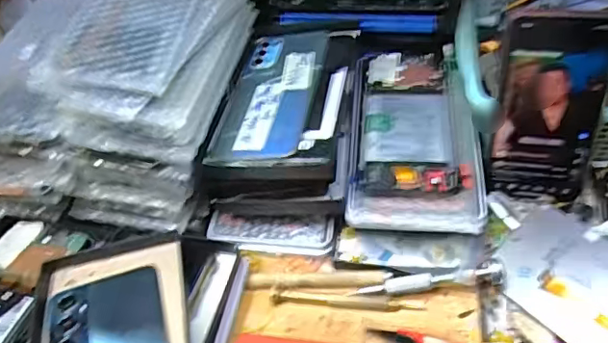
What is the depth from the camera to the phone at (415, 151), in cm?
43.5
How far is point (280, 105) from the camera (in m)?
0.422
